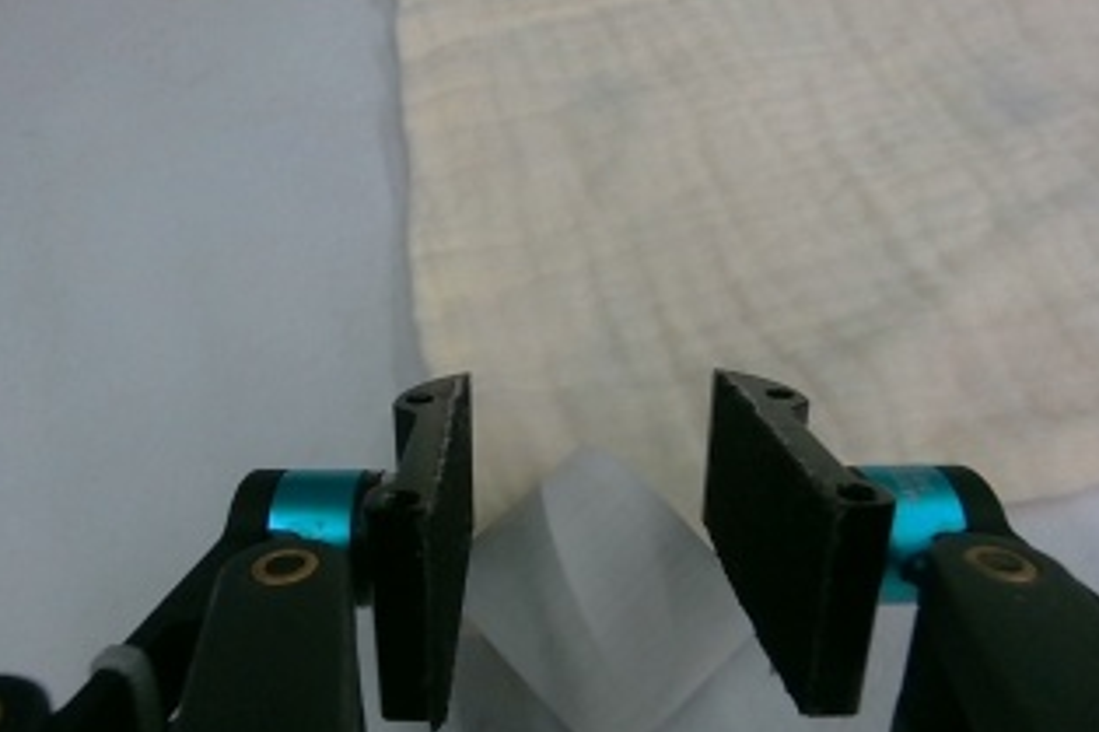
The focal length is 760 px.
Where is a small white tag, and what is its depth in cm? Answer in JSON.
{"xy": [603, 611], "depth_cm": 11.7}
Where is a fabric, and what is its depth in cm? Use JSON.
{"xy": [887, 197], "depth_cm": 14.5}
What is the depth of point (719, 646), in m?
0.113
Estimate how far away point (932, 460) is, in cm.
12.2
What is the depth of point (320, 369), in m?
0.141
